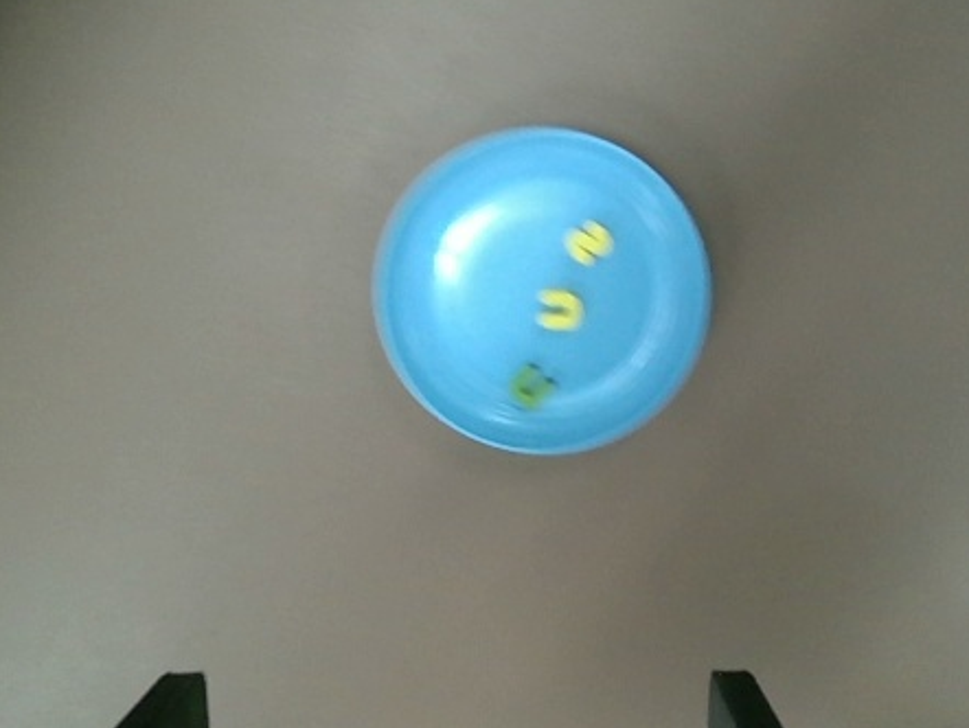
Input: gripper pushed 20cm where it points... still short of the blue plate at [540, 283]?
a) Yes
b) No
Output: a
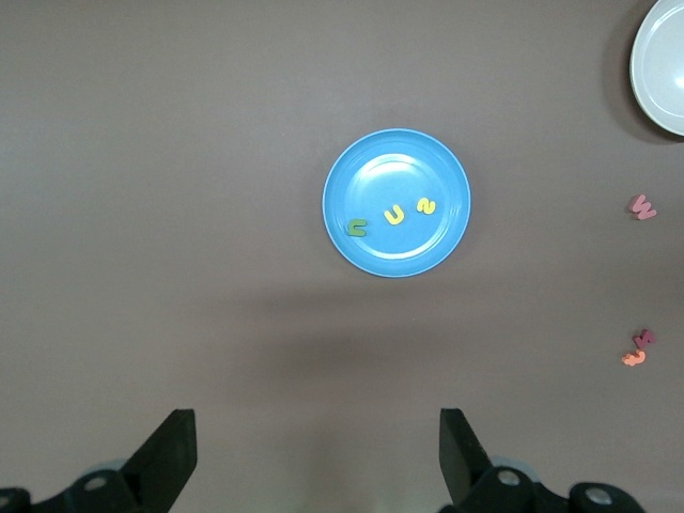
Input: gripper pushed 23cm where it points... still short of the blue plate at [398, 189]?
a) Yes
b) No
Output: a
